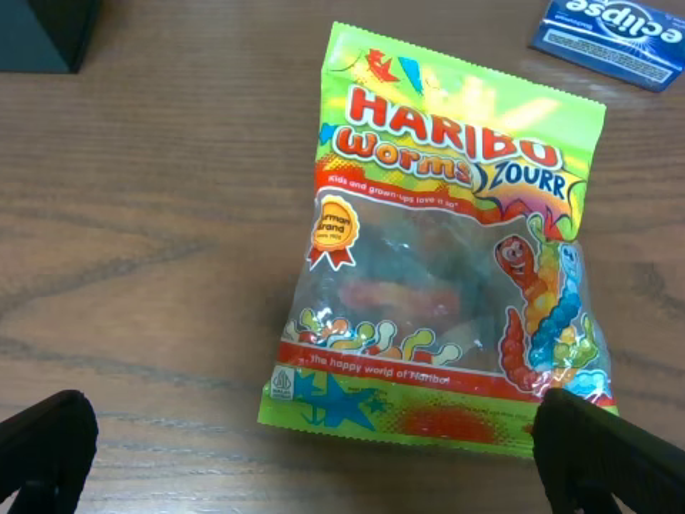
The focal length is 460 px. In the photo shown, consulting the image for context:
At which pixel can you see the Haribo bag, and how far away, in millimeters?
(440, 244), 196 millimeters

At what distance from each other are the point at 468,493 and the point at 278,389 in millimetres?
86

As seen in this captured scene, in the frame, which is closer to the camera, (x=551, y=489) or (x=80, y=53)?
(x=551, y=489)

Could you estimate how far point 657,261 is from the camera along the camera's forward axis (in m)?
0.232

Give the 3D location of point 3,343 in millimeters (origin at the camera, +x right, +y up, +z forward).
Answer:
(-151, -39, 194)

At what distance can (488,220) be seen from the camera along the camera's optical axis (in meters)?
0.203

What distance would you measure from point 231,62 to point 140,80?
5.3cm

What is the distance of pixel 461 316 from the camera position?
184 mm

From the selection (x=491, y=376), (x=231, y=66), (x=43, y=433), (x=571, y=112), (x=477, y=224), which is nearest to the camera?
(x=43, y=433)

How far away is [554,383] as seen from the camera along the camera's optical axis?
180mm

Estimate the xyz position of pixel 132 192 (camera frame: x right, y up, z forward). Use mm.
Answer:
(-107, 33, 227)

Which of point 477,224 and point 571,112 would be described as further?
point 571,112

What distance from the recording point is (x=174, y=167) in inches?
9.22

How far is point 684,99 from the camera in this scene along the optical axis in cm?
27.3

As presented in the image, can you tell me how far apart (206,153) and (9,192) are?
10.2cm

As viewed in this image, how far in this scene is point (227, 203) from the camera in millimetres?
229

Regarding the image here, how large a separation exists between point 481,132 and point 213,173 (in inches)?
5.37

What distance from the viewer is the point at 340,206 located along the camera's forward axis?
19.4cm
